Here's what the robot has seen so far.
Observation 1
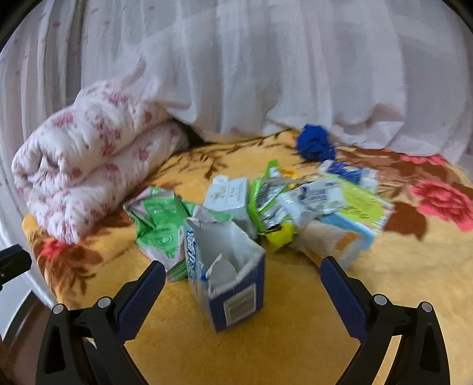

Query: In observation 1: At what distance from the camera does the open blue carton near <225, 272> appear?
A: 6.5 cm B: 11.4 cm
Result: B
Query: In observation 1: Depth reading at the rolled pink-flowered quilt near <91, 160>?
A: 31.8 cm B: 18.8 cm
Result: A
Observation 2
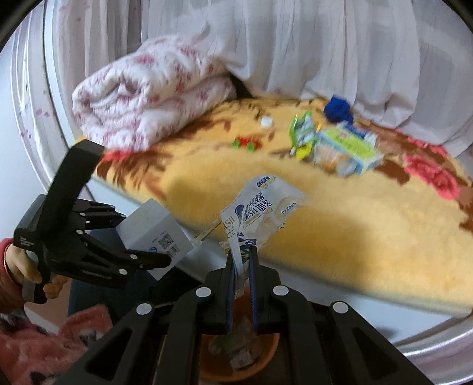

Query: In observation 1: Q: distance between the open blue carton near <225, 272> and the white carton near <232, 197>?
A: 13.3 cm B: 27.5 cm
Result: A
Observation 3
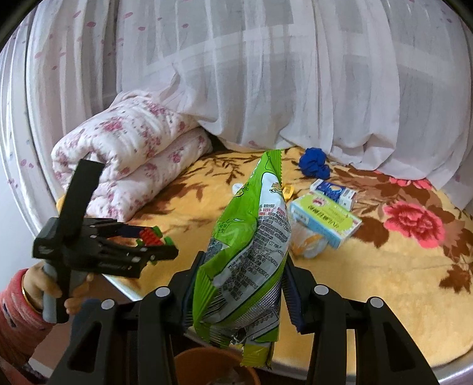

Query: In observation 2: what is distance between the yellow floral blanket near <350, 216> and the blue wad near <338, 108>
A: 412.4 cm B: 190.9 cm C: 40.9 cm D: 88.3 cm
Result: C
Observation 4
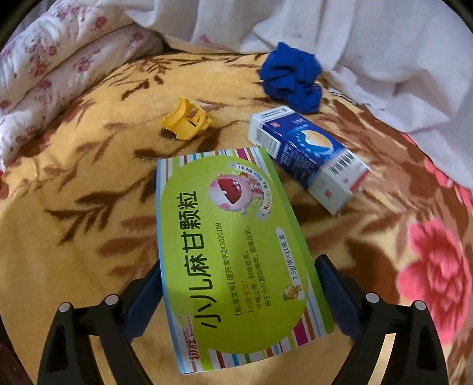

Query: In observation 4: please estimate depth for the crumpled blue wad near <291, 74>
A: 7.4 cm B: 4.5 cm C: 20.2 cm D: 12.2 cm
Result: C
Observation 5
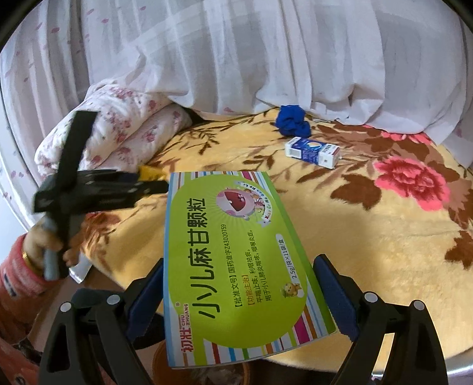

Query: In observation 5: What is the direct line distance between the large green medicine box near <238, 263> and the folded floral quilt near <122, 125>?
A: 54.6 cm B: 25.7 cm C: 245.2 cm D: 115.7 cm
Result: A
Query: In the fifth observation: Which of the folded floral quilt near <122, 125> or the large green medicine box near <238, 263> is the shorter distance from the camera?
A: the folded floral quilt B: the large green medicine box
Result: B
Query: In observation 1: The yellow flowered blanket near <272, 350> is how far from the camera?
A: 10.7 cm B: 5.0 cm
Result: A
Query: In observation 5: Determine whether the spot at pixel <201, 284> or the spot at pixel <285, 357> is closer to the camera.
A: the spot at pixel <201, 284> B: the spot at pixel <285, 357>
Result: A
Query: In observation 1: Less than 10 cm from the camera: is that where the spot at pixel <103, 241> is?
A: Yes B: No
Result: B
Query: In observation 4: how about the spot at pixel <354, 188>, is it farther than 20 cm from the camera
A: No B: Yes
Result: A
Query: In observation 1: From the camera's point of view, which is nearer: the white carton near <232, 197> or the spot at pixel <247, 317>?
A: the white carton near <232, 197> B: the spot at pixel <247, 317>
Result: B
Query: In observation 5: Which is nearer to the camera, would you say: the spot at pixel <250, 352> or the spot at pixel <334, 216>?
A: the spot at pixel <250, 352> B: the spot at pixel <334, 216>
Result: A
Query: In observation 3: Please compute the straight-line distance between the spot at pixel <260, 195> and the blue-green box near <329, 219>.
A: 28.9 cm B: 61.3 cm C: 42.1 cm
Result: A
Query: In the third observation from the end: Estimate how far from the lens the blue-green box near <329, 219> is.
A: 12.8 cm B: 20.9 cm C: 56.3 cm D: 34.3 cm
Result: D
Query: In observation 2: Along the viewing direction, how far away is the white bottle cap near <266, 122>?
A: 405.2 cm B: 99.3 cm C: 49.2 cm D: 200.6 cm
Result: C
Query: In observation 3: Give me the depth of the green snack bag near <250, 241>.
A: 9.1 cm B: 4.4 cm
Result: A
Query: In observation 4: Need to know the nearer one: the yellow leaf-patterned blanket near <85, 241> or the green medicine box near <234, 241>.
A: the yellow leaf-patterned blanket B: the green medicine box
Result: B
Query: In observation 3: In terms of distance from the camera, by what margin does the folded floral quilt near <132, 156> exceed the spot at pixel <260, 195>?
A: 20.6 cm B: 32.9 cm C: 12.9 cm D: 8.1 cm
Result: B
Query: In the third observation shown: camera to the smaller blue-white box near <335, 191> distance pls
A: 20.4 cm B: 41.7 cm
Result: B
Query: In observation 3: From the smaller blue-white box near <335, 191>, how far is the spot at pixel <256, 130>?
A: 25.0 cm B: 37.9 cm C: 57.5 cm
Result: B
